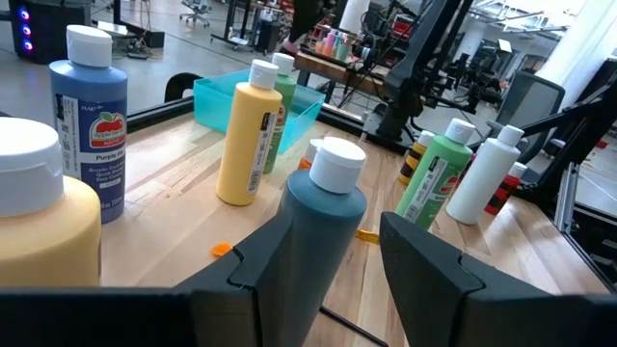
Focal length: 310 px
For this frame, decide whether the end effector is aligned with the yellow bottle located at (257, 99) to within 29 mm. nope
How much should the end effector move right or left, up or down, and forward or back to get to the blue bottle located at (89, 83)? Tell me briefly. Approximately 181 mm left, 41 mm up and 150 mm forward.
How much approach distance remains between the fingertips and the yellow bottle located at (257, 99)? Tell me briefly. 238 mm.
